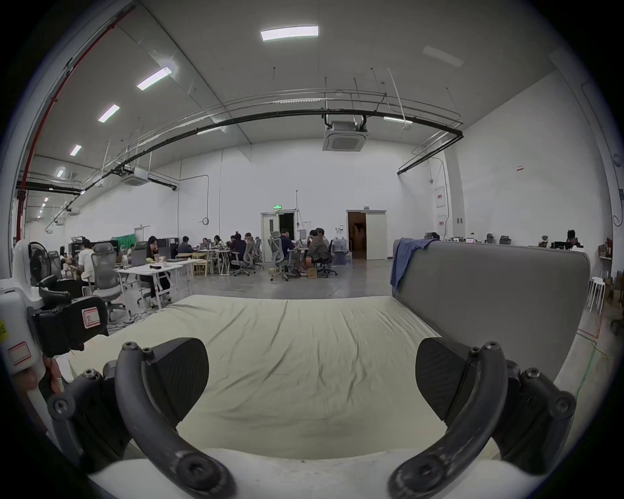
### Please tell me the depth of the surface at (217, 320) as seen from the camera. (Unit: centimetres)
112.4 centimetres or so.

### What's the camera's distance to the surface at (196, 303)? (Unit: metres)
Roughly 1.391 metres.

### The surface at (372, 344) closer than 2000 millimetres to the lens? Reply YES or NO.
YES

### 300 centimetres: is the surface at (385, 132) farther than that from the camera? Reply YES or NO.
YES

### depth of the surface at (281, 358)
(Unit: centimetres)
About 75.4 centimetres.

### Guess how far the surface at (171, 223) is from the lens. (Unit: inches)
Around 296.2 inches.

